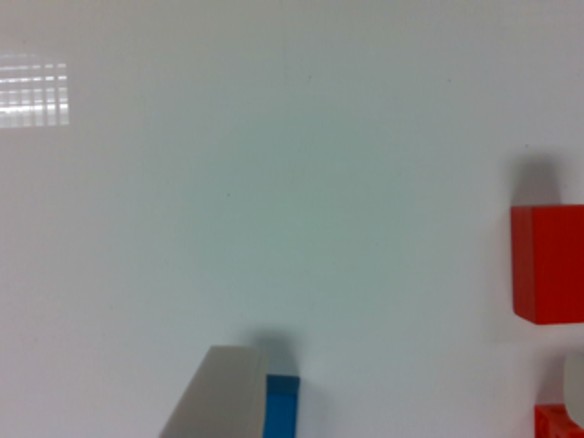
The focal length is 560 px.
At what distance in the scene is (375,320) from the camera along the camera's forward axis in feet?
1.027

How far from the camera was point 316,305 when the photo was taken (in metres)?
0.313

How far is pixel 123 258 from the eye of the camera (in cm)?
31.3

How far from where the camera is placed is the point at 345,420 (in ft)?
1.035

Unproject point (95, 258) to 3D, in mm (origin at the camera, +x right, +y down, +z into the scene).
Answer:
(-110, 22, 313)

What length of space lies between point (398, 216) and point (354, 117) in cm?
6.0

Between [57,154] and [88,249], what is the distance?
5.5cm

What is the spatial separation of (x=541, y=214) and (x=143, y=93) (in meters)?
0.218

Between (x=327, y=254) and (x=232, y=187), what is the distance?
65 mm

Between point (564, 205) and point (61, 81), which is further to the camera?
point (61, 81)

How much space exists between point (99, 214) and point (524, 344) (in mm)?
246

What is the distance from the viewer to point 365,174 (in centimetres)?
31.0

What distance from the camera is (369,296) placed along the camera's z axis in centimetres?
31.2

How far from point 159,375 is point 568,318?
21.8cm

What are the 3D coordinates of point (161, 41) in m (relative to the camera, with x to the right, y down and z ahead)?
(-0.072, -0.097, 0.308)

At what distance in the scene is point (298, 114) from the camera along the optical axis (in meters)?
0.309

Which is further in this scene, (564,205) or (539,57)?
(539,57)

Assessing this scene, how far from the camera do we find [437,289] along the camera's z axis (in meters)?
0.312

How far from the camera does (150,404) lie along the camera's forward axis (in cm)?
31.6

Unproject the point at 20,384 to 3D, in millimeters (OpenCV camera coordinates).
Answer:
(-152, 93, 316)
